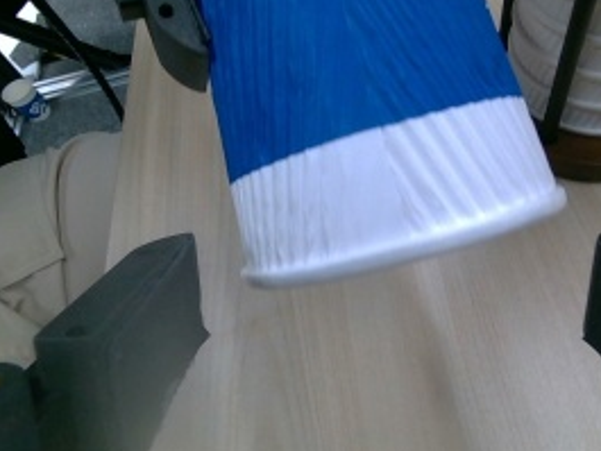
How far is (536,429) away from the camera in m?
0.160

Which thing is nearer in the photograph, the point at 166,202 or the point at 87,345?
the point at 87,345

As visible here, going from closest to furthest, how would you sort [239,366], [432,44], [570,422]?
1. [432,44]
2. [570,422]
3. [239,366]

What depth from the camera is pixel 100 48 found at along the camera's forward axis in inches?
54.98

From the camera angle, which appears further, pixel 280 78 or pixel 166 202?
pixel 166 202

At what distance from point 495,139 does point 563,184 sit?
0.477ft

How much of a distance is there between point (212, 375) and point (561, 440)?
12.9cm

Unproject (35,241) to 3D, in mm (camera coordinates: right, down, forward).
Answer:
(-167, 10, 330)

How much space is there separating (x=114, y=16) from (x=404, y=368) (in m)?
1.696

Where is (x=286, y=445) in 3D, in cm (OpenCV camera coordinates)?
(-0.5, 7.9, 17.7)

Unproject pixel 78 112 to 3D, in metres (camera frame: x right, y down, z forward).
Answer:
(-0.593, -0.305, 1.387)

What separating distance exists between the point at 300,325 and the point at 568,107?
0.461 ft

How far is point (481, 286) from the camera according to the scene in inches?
7.47

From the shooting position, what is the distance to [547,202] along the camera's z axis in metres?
0.083

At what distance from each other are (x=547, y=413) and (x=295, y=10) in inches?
6.01

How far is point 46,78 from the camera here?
1.496 m

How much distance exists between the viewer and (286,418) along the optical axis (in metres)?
0.182

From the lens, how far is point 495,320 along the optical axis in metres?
0.182

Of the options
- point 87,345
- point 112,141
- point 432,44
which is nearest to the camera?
point 87,345

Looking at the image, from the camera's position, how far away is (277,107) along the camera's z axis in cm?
9.0

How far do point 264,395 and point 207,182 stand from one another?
0.111 meters

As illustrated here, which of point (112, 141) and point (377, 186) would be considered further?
point (112, 141)

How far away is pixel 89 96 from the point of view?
4.620 feet
